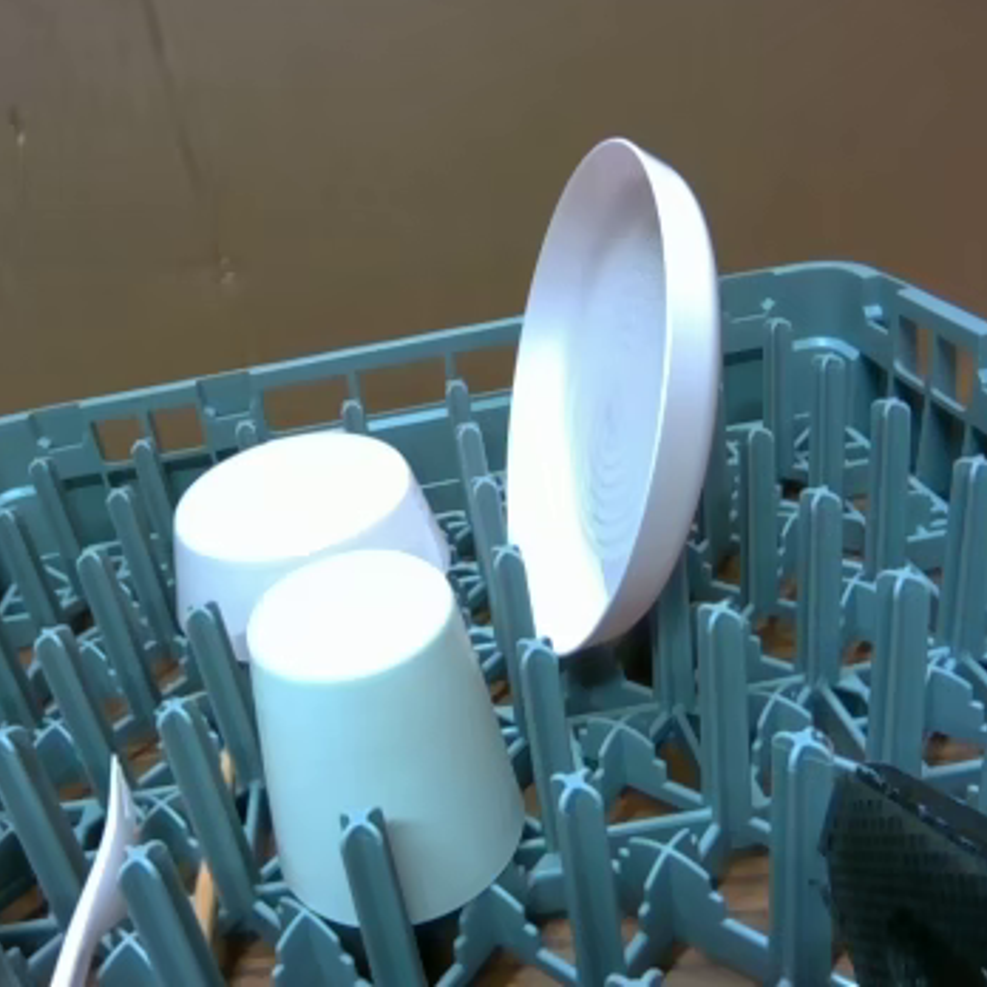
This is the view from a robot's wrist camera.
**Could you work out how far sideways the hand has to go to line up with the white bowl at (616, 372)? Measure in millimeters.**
Right by 85 millimeters

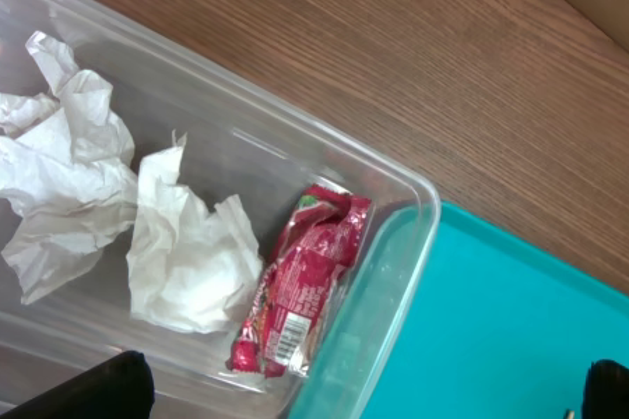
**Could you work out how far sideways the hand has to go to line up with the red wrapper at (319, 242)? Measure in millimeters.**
Left by 33 millimeters

